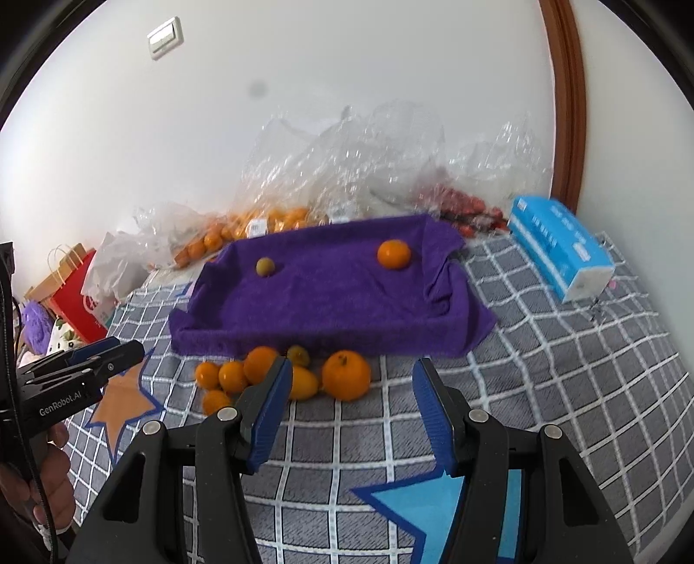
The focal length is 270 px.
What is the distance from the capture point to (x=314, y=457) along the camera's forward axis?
0.625 feet

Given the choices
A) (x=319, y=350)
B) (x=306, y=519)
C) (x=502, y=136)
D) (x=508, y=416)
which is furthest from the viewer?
(x=502, y=136)

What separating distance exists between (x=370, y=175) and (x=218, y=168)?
0.349 meters

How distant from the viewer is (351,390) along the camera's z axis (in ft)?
0.699

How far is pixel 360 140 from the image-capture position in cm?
34.0

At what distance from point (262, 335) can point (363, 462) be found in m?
0.155

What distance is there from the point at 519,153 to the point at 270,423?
0.495m

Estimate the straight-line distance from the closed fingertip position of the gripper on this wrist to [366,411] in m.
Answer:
0.108

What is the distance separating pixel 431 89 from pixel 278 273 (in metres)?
0.428

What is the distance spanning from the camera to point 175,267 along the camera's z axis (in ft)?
1.595

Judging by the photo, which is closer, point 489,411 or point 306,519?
point 306,519

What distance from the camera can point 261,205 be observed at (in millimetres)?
459

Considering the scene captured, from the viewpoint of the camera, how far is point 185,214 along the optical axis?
0.423 metres

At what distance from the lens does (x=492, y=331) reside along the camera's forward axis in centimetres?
24.2

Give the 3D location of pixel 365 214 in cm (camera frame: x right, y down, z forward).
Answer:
(2.0, -12.7, 41.0)

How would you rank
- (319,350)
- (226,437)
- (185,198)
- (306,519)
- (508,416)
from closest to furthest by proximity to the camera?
(226,437) < (306,519) < (508,416) < (319,350) < (185,198)

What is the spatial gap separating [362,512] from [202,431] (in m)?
0.151

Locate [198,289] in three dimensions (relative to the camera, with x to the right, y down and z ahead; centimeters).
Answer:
(-21.9, -0.8, 33.8)

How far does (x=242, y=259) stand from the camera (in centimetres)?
41.0

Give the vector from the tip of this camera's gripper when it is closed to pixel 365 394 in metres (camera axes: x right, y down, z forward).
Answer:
(0.011, 0.052, 0.100)

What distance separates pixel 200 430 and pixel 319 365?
199 millimetres

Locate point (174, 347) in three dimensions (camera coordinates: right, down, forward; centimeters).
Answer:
(-23.3, 6.9, 29.1)

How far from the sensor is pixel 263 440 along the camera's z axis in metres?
0.072

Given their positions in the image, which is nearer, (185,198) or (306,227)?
(306,227)

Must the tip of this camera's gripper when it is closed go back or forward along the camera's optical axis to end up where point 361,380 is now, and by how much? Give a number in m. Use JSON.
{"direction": "forward", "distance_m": 0.085}

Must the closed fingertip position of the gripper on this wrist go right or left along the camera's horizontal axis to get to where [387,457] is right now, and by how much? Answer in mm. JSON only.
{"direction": "right", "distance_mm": 27}

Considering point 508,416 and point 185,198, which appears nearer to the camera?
point 508,416
